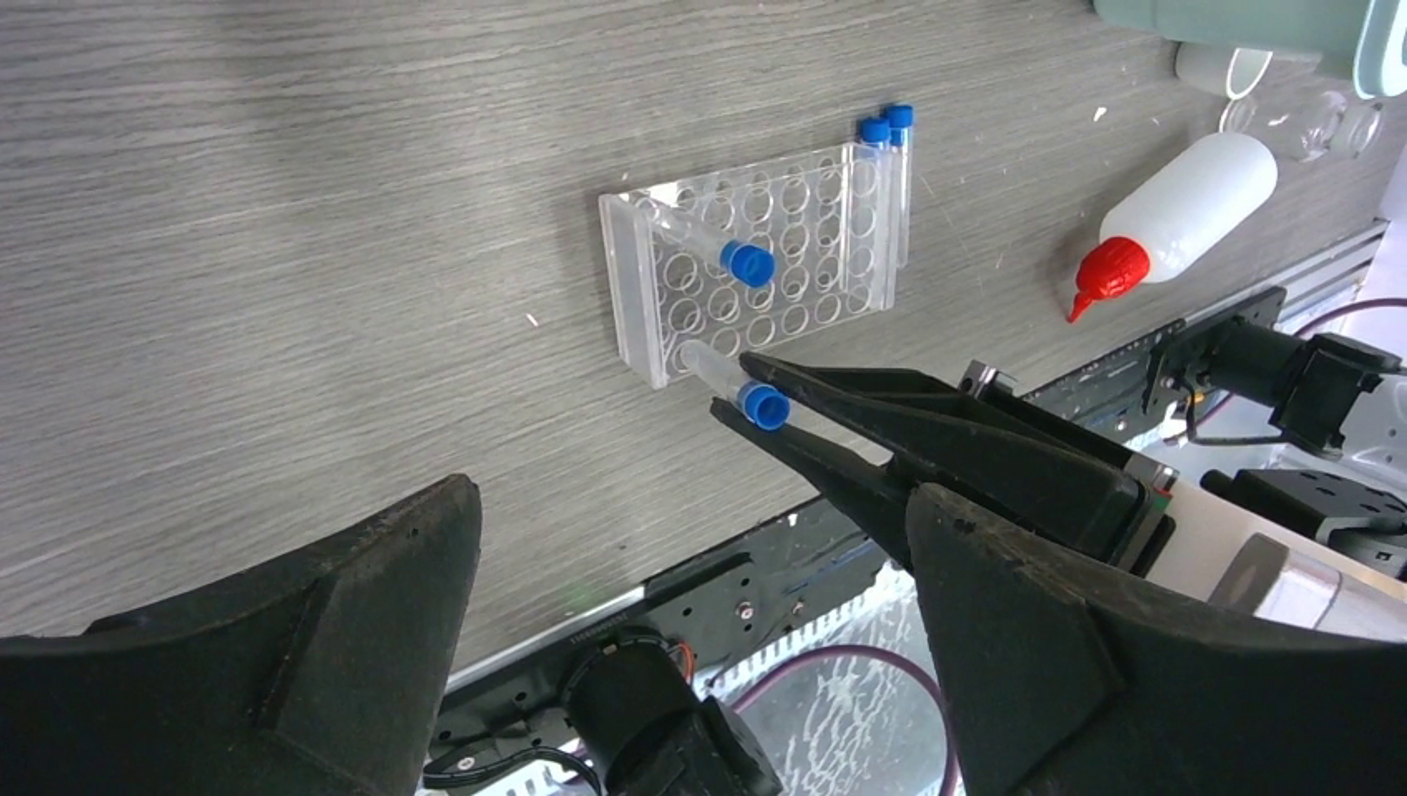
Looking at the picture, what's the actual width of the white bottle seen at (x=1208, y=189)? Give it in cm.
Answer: That'd be about 5.6 cm.
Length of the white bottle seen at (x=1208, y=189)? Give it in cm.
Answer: Looks like 15.0 cm.
